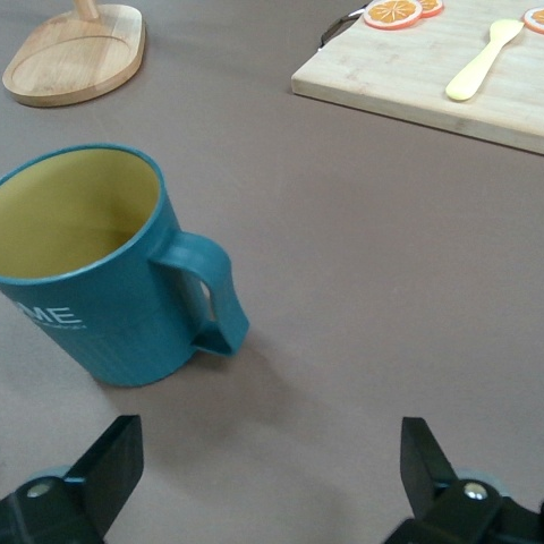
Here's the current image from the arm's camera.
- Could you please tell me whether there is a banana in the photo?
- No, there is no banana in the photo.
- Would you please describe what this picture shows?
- A blue mug with a yellow inside sits on a grey surface in front of two black gripper fingers, with a round-ended wooden piece and a light board holding citrus slices and a pale yellow utensil behind it.
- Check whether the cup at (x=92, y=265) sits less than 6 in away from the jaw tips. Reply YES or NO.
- YES
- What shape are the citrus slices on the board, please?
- The citrus slices are round.
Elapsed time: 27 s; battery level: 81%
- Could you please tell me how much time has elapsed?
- The elapsed time is 27 s.
